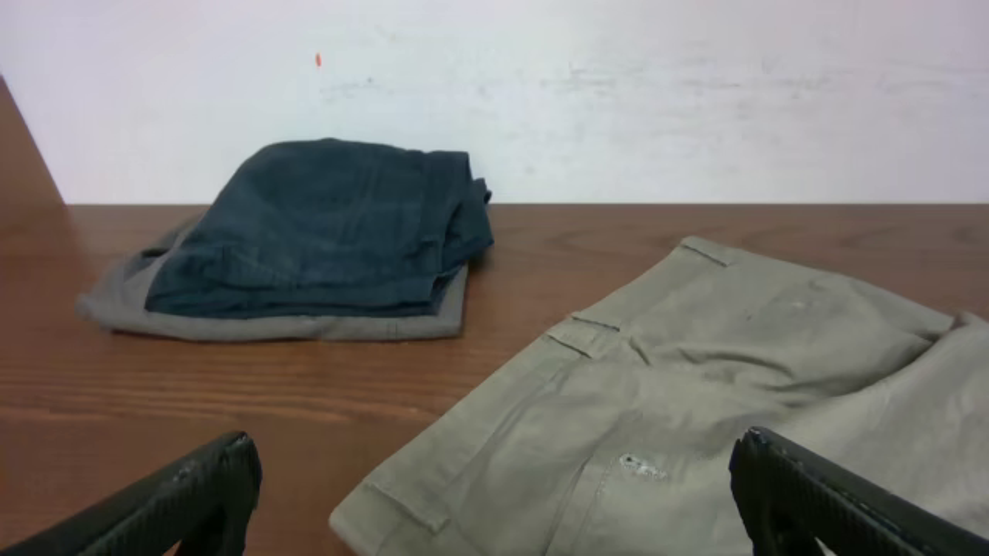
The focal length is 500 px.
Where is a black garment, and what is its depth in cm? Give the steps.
Pixel: (342, 229)
Opposite edges: (196, 229), (489, 226)
Span in the image = √((489 − 196)² + (229 − 226)²) = 293 px
Real span ≈ 24.6 cm
Depth = focal length × real span / span in the image = 500 × 24.6 / 293 = 42.0 cm
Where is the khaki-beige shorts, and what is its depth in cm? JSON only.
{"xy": [572, 464], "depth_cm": 26.3}
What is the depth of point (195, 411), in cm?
32.8
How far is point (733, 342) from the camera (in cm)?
37.1
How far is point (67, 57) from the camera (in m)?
0.53
